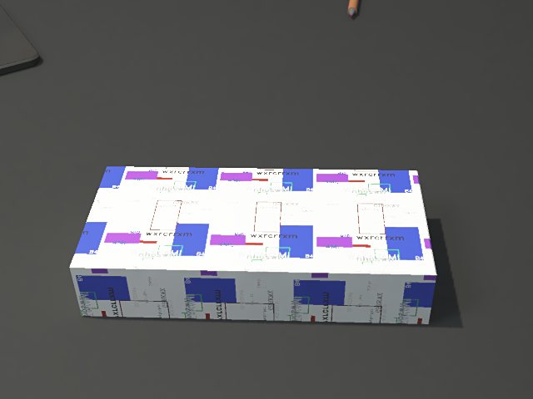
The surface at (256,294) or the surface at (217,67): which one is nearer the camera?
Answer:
the surface at (256,294)
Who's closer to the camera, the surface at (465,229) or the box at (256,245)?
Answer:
the box at (256,245)
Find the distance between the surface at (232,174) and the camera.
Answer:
422 mm
